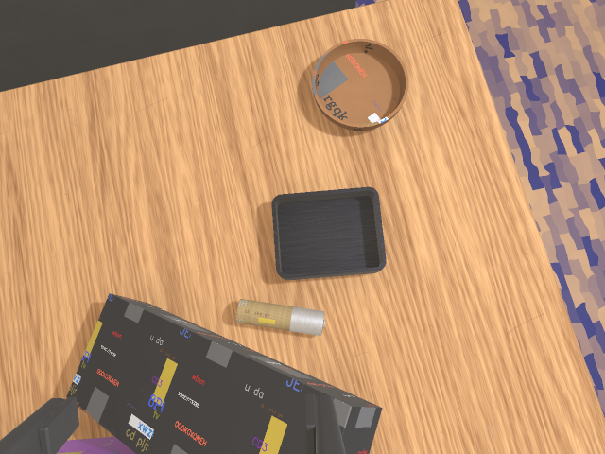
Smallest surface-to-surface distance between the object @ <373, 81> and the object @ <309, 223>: 0.05 m
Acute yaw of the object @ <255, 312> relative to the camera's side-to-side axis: 9 degrees
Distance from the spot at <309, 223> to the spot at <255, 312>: 0.08 m
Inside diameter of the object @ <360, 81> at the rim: 0.07 m
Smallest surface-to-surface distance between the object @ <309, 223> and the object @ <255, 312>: 0.02 m
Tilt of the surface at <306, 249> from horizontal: 0 degrees
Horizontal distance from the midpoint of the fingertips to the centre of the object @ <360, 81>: 0.22 m
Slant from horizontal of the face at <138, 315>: 32 degrees
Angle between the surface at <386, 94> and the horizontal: 0 degrees
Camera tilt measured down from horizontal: 79 degrees
